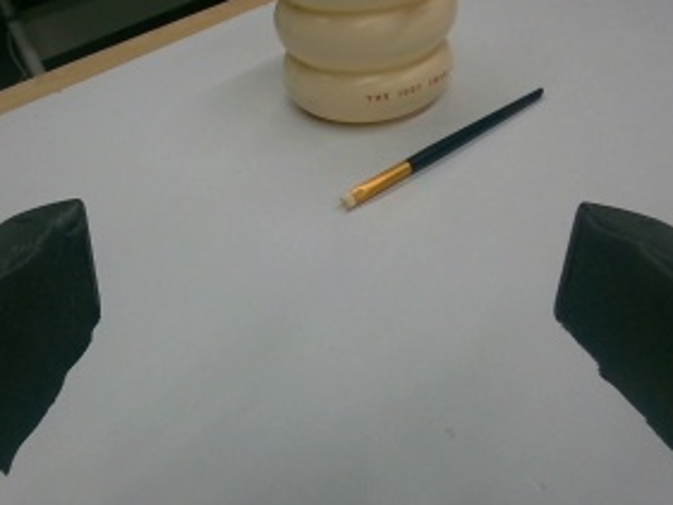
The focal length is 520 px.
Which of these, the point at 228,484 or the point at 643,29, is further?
the point at 643,29

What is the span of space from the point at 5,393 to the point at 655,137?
312 millimetres

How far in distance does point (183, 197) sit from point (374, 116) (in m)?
0.116

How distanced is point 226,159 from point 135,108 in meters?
0.105

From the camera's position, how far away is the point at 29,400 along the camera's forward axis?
7.0cm

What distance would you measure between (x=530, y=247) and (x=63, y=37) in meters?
1.747

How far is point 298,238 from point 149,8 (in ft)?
5.883

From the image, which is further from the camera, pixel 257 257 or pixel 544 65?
pixel 544 65

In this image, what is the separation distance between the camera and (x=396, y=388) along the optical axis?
18.6 cm

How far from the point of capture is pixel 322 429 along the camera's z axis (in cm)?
17.7

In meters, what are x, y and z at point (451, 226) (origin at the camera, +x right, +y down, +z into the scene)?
(0.052, -0.012, 0.244)

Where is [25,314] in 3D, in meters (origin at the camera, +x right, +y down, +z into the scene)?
(-0.043, 0.009, 0.069)

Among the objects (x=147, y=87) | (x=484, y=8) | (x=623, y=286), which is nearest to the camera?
(x=623, y=286)

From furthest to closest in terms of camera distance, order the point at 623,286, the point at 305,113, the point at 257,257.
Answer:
the point at 305,113, the point at 257,257, the point at 623,286

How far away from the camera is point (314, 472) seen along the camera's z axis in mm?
166

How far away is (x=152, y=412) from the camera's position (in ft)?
0.602

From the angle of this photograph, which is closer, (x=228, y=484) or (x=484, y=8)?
(x=228, y=484)

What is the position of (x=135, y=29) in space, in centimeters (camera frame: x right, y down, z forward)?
(-68.5, -75.8, 170.2)

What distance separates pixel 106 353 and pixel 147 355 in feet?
0.058

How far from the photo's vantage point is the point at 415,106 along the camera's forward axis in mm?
301

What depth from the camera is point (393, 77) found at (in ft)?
0.936

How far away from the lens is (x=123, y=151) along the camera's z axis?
312mm

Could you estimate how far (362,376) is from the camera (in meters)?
0.190
